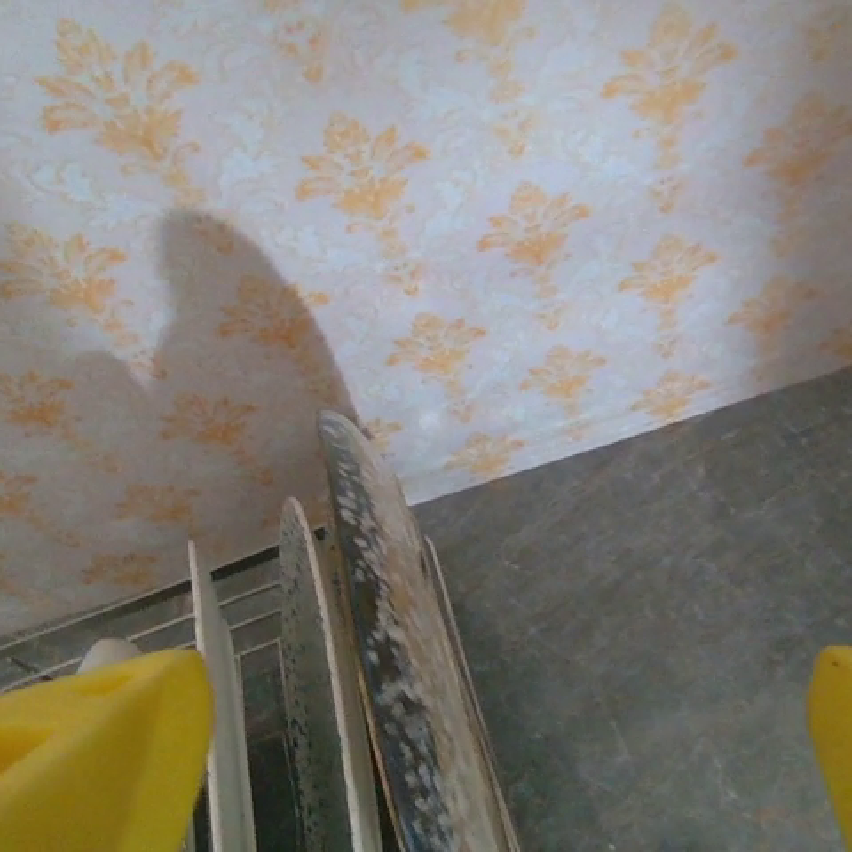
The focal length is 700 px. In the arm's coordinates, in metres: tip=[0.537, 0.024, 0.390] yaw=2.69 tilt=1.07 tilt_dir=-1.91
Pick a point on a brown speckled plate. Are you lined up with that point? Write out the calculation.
Brown speckled plate: pixel (426, 735)
Spot straight below the gripper: (642, 842)
Offset right in the picture ≈ -0.042 m
Offset up in the picture ≈ 0.012 m
Picture right, in the arm's axes = (cos(yaw), sin(yaw)) = (cos(2.69), sin(2.69)) = (-0.900, 0.436)
Picture up, in the arm's axes = (-sin(yaw), cos(yaw)) = (-0.436, -0.900)
Move = offset right × picture right + offset up × picture up = -0.042 × (-0.900, 0.436) + 0.012 × (-0.436, -0.900) = (0.033, -0.029) m
Target = tip + move = (0.537, 0.024) + (0.033, -0.029) = (0.570, -0.005) m
Distance to move = √(0.033² + (-0.029)²) = 0.044 m
Lined up (within 0.02 m)? 0.044 ≥ 0.02, so no
